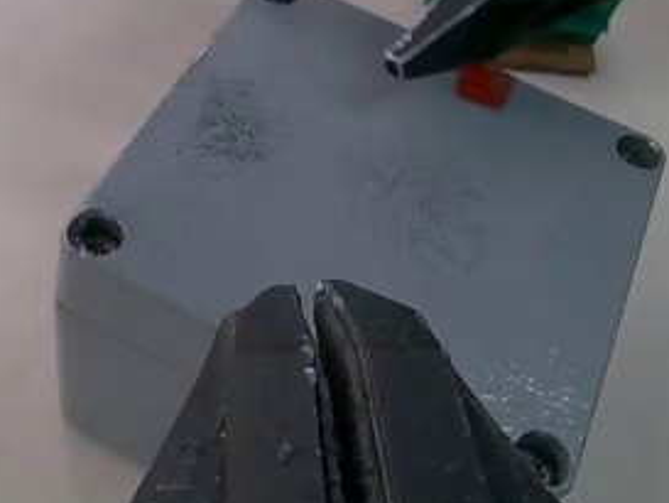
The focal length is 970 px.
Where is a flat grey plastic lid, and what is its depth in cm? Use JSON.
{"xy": [376, 180], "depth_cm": 13.3}
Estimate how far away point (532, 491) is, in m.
0.07
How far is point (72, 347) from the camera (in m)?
0.14
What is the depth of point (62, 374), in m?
0.14
